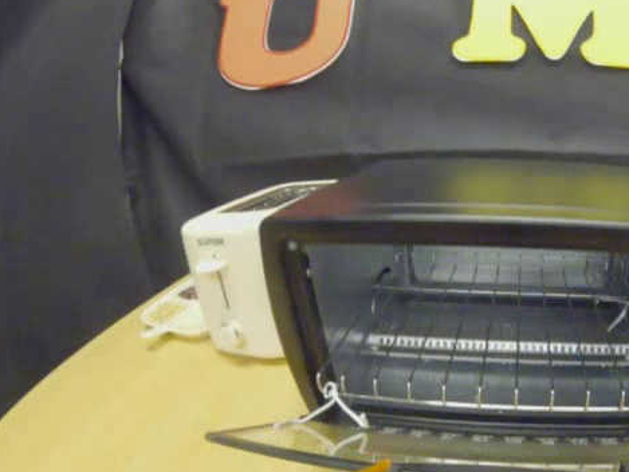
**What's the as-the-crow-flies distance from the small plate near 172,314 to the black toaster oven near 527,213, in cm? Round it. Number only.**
49

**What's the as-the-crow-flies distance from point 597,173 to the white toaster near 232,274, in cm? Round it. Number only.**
33

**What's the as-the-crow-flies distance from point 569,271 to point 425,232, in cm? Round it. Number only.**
27

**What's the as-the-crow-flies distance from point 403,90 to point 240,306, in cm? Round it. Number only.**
46

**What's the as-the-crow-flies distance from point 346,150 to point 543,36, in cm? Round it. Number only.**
38

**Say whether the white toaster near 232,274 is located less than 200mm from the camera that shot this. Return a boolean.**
False

